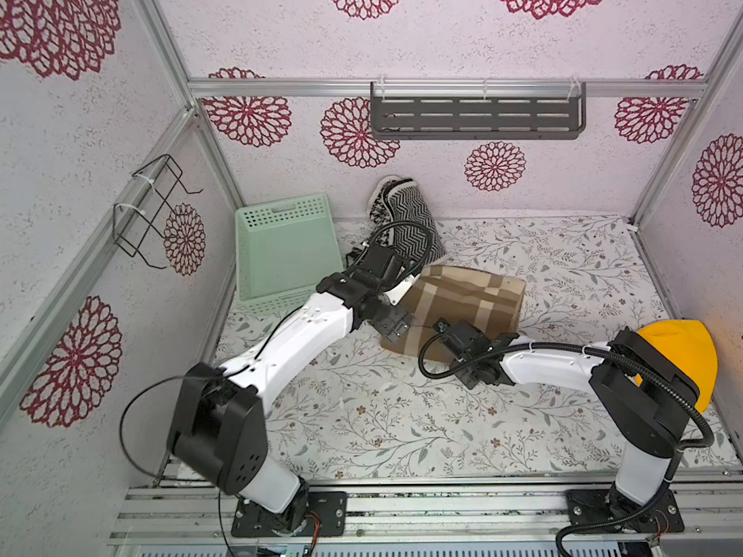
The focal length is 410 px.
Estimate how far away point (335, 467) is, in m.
0.810
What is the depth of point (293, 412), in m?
0.875
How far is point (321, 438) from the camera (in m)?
0.845
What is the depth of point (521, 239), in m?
1.200
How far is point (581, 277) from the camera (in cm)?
111.5
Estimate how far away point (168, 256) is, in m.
0.912
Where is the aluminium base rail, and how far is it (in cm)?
(150, 517), 76.8 cm
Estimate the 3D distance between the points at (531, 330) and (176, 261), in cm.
84.6
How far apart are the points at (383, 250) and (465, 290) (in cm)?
44.1
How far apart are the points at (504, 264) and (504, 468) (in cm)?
51.9
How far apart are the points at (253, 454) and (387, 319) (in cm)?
35.5
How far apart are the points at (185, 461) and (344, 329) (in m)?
0.233
